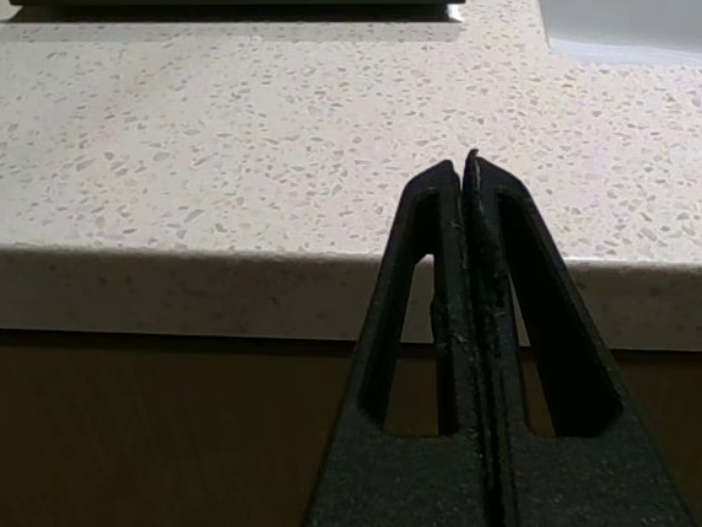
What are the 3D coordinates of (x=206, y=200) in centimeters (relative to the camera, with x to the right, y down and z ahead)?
(-4.8, -2.2, 27.0)

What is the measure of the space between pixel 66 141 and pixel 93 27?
0.327ft

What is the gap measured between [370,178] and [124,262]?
8.5cm

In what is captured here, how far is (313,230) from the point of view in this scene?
0.840 feet

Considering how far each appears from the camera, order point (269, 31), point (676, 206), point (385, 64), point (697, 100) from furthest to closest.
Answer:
point (269, 31) → point (385, 64) → point (697, 100) → point (676, 206)

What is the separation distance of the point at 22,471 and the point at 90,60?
0.598 ft

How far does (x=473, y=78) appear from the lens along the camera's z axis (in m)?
0.329

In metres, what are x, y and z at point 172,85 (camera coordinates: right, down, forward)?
(-0.074, -0.074, 0.331)

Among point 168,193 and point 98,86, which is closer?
point 168,193

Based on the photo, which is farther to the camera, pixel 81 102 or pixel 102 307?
pixel 81 102

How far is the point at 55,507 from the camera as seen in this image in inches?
14.94

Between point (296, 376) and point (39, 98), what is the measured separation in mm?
155

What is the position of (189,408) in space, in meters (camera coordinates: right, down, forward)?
(-0.062, 0.056, 0.316)

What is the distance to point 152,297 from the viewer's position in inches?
10.53

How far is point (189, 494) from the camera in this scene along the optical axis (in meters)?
0.359

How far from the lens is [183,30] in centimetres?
37.0

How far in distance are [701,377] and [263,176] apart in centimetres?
16.9

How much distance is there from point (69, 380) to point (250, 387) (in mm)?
70

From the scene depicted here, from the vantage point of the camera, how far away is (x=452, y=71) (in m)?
0.333

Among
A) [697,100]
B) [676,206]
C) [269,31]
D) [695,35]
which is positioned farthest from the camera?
[695,35]

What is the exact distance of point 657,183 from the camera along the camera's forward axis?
0.876 feet

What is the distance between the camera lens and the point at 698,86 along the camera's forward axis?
31.9 cm

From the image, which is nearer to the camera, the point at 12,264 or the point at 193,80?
the point at 12,264
